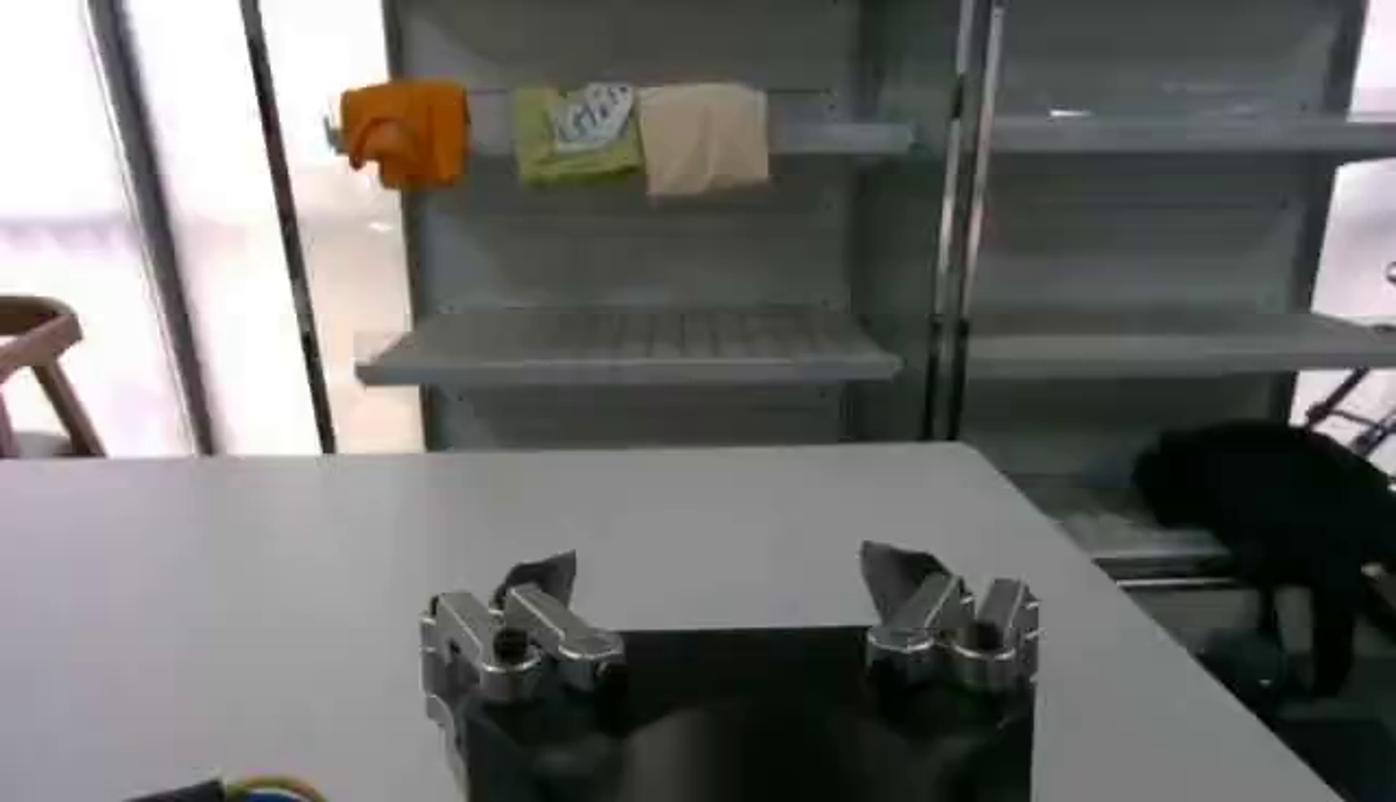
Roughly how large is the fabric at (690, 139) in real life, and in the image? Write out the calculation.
Real span ≈ 18.5 cm
Endpoints: (645, 142), (767, 136)
Span in pixels = √((767 - 645)² + (142 - 136)²) = 122 px
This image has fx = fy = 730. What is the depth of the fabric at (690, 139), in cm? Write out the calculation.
Depth = focal length · real span / span in pixels = 730 · 18.5 / 122 = 110.7 cm
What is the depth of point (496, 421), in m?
1.60
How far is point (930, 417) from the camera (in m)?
1.15
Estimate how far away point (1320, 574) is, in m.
1.14
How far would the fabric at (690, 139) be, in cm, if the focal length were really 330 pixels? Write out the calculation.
Depth = focal length · real span / span in pixels = 330 · 18.5 / 122 = 50.0 cm
